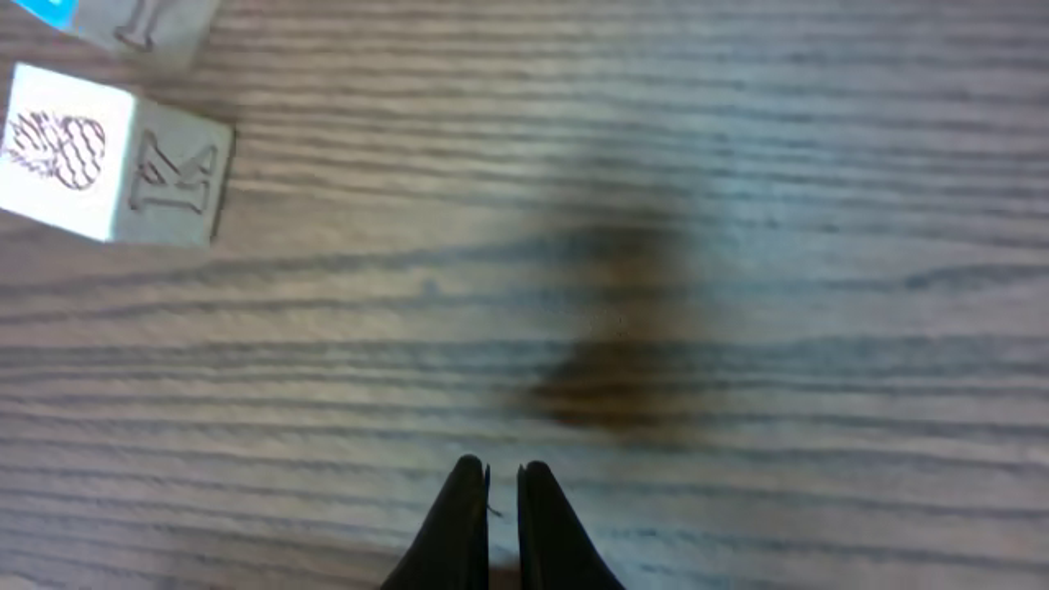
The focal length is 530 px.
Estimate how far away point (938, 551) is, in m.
0.105
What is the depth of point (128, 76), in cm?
14.0
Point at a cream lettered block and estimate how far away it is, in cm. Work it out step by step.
Pixel: (115, 161)
Endpoints: (91, 236), (129, 94)
Size in pixels = sqrt((129 - 91)^2 + (236 - 94)^2) = 147 px
Actual size ≈ 3.0 cm
Distance = focal length * actual size / size in pixels = 530 * 3.0 / 147 = 10.8 cm
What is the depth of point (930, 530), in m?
0.105
